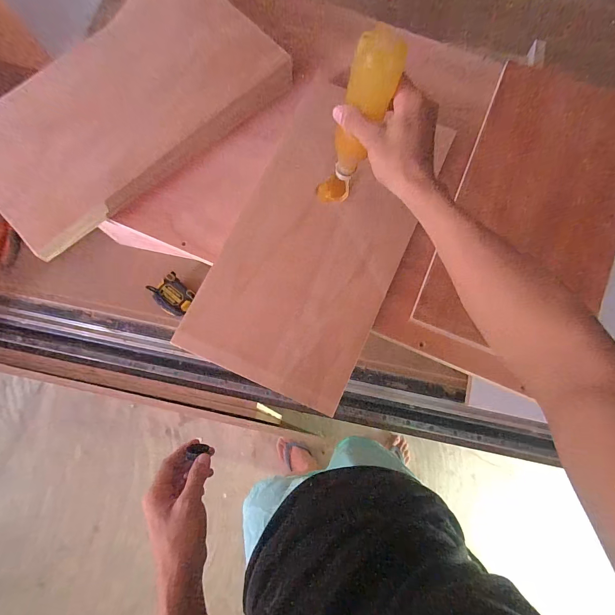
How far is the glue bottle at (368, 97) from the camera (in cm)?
39.3
